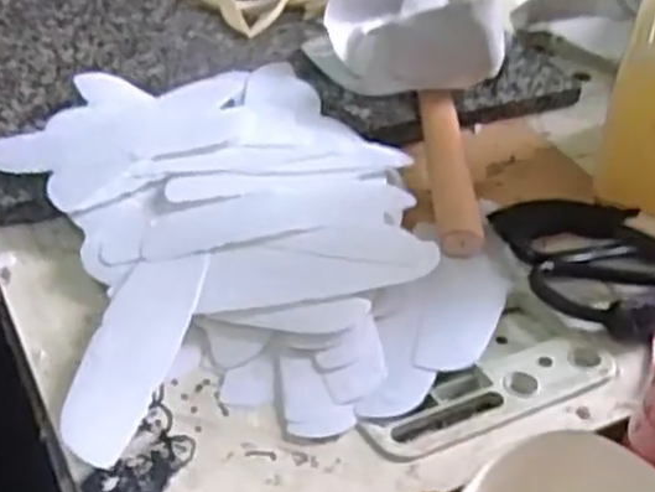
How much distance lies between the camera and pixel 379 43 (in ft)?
2.084

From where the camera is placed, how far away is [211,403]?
1.442 feet

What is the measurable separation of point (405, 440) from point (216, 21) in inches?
17.08

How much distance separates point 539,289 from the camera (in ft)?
1.683

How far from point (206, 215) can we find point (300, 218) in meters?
0.054

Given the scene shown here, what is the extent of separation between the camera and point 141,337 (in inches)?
17.67

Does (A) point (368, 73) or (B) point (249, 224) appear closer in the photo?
(B) point (249, 224)

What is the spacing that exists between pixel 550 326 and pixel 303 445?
0.170m

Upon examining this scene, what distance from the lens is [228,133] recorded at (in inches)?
22.75

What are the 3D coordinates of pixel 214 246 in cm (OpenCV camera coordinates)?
(-6.3, 0.0, 50.7)

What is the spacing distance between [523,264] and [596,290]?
45 millimetres

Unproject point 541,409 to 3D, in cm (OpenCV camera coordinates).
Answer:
(10.8, 8.3, 45.2)

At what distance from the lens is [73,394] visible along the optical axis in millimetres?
422

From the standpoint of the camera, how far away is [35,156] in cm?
54.5

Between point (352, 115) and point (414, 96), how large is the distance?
60mm

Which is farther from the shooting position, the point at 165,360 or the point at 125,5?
the point at 125,5

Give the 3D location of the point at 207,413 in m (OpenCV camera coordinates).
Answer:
(-0.058, 0.080, 0.434)

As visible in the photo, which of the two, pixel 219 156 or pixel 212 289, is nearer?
pixel 212 289

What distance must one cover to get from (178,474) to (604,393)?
0.724 ft

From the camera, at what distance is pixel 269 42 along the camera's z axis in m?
0.717

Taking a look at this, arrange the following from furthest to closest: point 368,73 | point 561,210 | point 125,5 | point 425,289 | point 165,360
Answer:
point 125,5
point 368,73
point 561,210
point 425,289
point 165,360

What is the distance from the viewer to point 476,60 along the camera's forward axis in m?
0.624

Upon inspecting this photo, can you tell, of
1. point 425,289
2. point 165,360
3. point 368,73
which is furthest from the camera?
point 368,73
